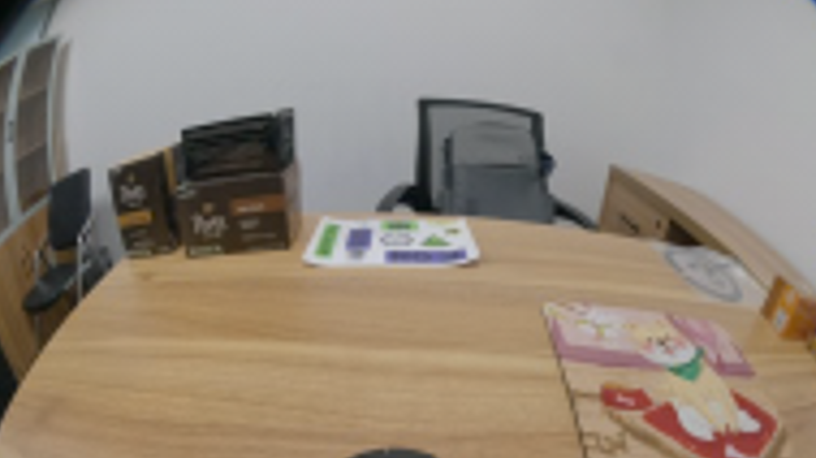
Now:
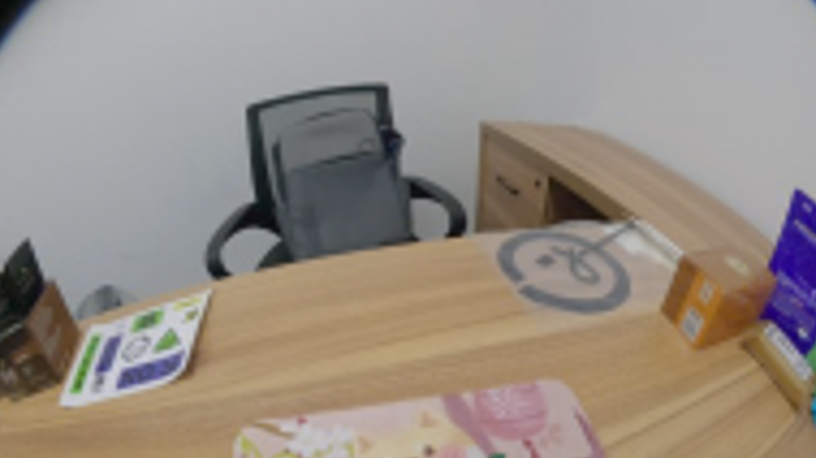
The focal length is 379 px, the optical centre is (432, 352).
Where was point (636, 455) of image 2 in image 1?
[762, 372]
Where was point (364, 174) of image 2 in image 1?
[520, 184]
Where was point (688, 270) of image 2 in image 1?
[779, 283]
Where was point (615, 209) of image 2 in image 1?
[722, 250]
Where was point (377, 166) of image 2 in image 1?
[531, 180]
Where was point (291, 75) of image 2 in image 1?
[446, 83]
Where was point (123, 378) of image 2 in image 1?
[391, 256]
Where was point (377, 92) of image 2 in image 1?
[533, 118]
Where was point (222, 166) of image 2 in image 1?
[366, 149]
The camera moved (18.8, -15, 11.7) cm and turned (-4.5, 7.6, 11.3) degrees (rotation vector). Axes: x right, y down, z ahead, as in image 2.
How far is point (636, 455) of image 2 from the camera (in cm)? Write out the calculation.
In image 1: (762, 372)
Lens distortion: too large to triangulate
Estimated depth ~ 23.9 cm
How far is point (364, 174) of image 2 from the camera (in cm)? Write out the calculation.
In image 1: (520, 184)
Lens distortion: too large to triangulate
Estimated depth ~ 86.6 cm
